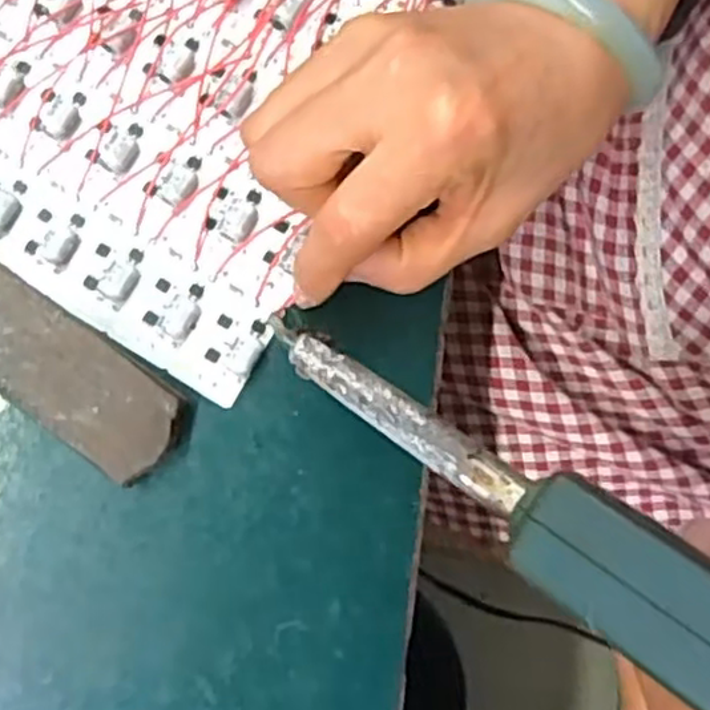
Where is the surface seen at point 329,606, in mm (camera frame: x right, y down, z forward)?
(-11, 79, 289)

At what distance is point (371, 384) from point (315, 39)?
5.54 inches

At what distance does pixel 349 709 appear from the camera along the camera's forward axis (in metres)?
0.288

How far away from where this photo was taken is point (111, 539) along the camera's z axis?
282mm

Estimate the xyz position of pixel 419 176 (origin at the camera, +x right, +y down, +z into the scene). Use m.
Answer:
(0.016, -0.050, 0.229)

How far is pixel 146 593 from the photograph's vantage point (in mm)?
281

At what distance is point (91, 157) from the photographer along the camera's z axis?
0.292 meters

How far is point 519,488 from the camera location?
22.6 centimetres

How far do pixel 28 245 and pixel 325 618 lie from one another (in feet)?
0.531

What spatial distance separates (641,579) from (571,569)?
0.047ft

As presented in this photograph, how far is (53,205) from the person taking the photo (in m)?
0.289

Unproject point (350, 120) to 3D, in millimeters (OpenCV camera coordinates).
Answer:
(-2, -67, 233)

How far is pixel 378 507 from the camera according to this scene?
0.292 m

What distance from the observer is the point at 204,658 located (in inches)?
11.16

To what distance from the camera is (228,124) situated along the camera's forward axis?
29.6 centimetres
